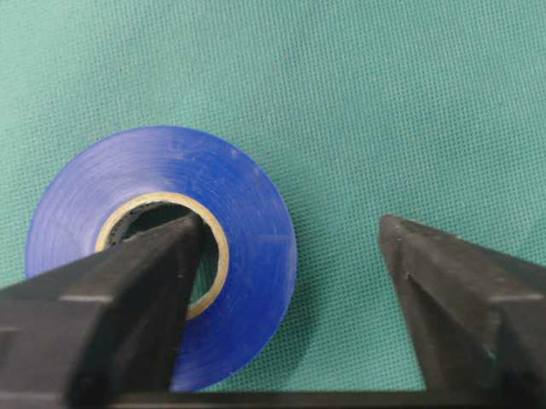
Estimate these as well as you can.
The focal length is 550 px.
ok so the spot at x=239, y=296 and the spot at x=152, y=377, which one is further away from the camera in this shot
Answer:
spot at x=239, y=296
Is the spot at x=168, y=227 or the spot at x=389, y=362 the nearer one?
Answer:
spot at x=168, y=227
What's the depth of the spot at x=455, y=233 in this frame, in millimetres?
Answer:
175
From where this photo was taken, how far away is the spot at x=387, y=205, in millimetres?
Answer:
175
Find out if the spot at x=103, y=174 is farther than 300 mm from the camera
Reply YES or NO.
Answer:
NO
